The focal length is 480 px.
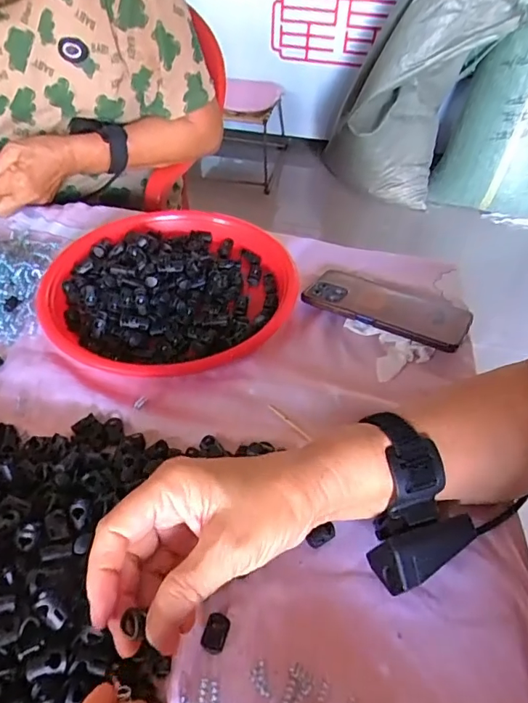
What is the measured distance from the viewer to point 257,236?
55.2 cm

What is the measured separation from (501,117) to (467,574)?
145.3 cm

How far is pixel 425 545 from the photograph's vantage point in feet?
0.998

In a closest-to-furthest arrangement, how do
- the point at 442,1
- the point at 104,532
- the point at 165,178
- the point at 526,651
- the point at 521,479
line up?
the point at 104,532
the point at 526,651
the point at 521,479
the point at 165,178
the point at 442,1

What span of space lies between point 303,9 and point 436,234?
89.9cm

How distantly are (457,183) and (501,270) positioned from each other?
348mm

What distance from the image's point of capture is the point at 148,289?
0.470 meters

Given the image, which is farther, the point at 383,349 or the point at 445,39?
the point at 445,39

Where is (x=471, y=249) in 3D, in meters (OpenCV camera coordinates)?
(0.722, -0.358, 1.647)

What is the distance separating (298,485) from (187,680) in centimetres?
13.6

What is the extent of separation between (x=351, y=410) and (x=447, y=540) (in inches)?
4.95

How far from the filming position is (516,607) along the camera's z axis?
31.8 cm

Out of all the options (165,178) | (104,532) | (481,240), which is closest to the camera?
(104,532)

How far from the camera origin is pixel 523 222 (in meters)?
1.538

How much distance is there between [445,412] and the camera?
0.332m

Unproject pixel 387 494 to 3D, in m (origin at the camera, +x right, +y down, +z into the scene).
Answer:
(0.077, 0.089, 0.304)

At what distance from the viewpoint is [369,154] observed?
4.987 ft

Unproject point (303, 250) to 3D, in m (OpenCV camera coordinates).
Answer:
(0.048, -0.123, 0.577)

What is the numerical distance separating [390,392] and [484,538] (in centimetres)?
13.2

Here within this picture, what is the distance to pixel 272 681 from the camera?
0.938 feet

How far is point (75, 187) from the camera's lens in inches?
28.25

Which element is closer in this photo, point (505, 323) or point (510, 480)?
point (510, 480)
